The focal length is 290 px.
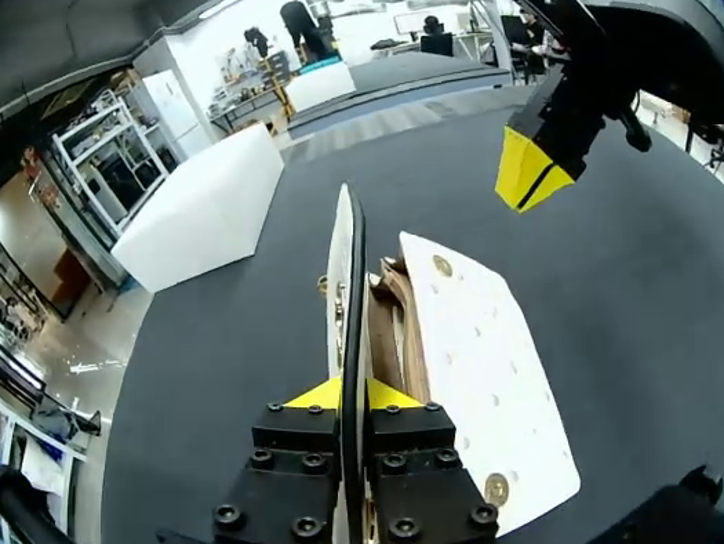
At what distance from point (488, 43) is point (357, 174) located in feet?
16.78

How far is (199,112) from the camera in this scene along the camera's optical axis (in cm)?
394.9

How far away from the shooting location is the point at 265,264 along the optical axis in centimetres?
46.1

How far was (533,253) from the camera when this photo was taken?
312 millimetres

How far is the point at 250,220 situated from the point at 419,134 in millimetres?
435

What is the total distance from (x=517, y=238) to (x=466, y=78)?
1.04 metres

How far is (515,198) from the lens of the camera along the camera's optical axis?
0.14 meters

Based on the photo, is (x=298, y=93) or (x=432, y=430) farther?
(x=298, y=93)

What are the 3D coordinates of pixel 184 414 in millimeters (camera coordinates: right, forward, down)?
(-236, 302, 190)

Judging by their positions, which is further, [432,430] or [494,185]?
[494,185]

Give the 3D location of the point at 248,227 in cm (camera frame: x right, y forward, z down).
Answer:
(-20.3, 49.4, -8.1)

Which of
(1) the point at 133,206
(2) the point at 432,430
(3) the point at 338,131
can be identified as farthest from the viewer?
(1) the point at 133,206

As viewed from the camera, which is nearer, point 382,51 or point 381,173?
point 381,173

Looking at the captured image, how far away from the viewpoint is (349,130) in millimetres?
806

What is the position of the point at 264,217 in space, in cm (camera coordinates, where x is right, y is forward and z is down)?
(-19.9, 56.5, -11.2)

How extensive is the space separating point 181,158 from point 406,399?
4649 millimetres

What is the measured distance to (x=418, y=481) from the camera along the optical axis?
0.06 m

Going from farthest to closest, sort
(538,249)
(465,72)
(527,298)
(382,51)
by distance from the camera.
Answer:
1. (382,51)
2. (465,72)
3. (538,249)
4. (527,298)

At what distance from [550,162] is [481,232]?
9.62 inches

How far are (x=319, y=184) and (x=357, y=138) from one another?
9.04 inches

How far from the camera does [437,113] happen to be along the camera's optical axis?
71.1cm

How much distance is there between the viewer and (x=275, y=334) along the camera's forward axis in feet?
1.16

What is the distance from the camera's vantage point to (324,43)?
10.242 feet
